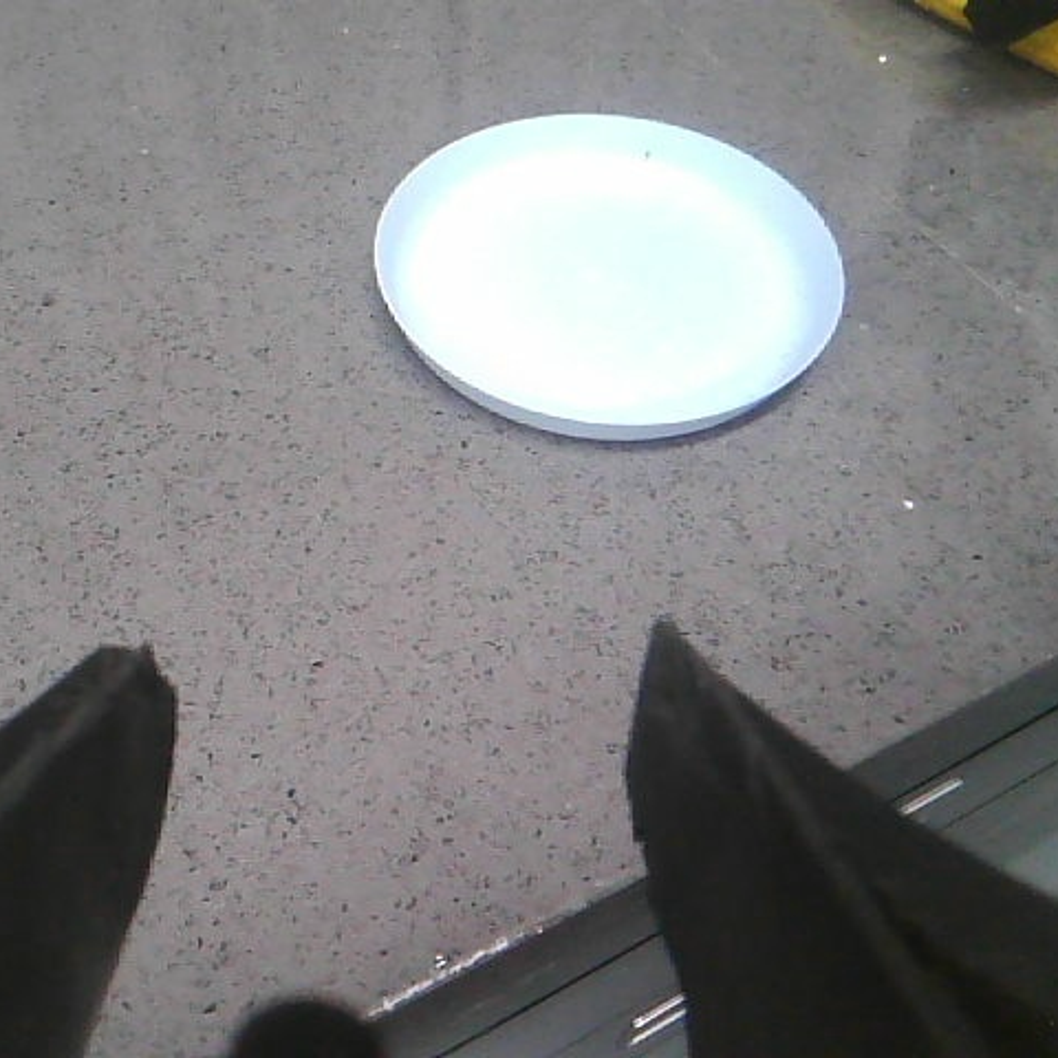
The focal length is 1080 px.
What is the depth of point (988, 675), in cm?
33.6
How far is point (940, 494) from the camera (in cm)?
37.9
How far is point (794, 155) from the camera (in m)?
0.498
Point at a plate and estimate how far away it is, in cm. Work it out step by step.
Pixel: (609, 276)
Endpoints: (378, 277), (843, 277)
Span in pixels = 843 − 378 = 465 px
Real span ≈ 18.0 cm
Distance = focal length × real span / span in pixels = 1080 × 18.0 / 465 = 41.8 cm
